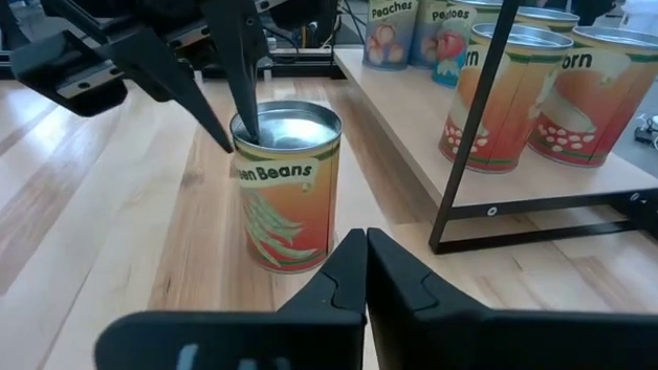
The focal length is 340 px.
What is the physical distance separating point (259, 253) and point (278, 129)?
8.7cm

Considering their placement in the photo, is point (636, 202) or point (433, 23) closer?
point (636, 202)

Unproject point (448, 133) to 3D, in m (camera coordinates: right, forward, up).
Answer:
(0.101, 0.286, 0.043)

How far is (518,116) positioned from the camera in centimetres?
24.8

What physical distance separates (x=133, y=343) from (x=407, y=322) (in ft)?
0.147

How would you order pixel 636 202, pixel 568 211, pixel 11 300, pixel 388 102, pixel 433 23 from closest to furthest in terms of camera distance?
pixel 11 300 → pixel 636 202 → pixel 568 211 → pixel 388 102 → pixel 433 23

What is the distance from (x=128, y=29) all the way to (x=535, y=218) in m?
0.335

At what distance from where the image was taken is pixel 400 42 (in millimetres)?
461

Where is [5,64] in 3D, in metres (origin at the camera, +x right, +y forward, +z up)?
(-0.472, 0.497, 0.176)

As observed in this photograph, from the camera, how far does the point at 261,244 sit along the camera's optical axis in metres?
0.227

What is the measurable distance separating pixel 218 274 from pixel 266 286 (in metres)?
0.036

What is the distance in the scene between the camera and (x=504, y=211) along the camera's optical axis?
0.810 feet

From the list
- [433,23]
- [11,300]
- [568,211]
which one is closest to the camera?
[11,300]

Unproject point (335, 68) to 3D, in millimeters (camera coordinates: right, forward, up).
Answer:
(11, 570, 194)

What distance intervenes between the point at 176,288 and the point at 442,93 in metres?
0.359

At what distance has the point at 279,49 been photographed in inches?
24.51

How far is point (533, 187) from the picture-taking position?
10.32 inches

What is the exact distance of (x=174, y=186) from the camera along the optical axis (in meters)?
0.313

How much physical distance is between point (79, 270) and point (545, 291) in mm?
322

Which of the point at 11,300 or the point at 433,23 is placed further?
the point at 433,23

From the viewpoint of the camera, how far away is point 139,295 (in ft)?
0.710

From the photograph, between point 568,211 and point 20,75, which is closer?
point 20,75

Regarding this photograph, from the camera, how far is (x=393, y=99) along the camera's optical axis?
398 millimetres
